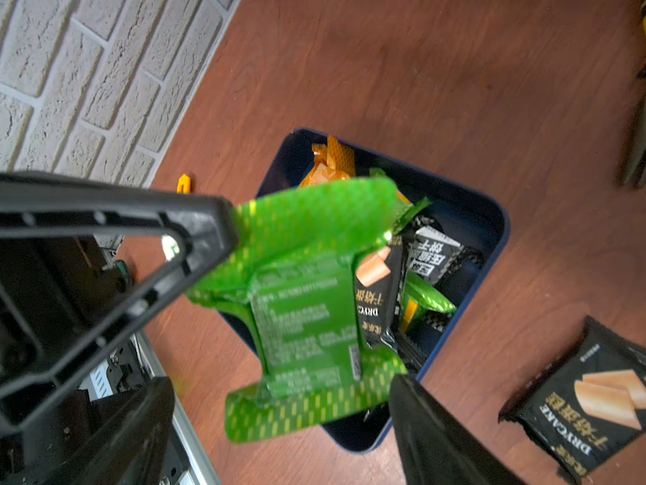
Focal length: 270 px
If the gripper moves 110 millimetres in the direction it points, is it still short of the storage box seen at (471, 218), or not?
Yes.
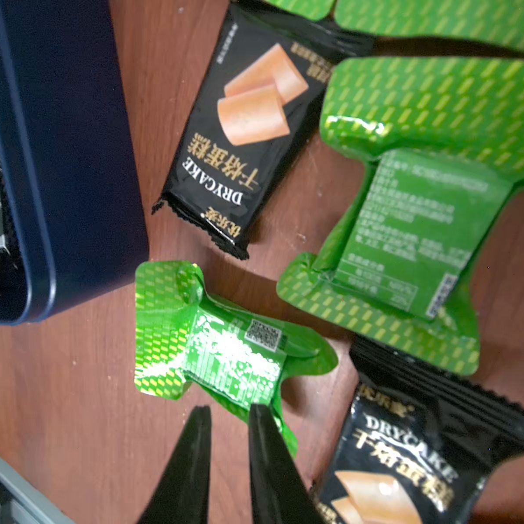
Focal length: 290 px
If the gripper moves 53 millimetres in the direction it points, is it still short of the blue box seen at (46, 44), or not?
Yes.
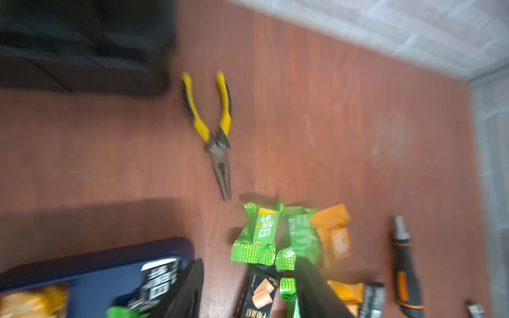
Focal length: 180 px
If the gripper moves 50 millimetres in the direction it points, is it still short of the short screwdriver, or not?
Yes.
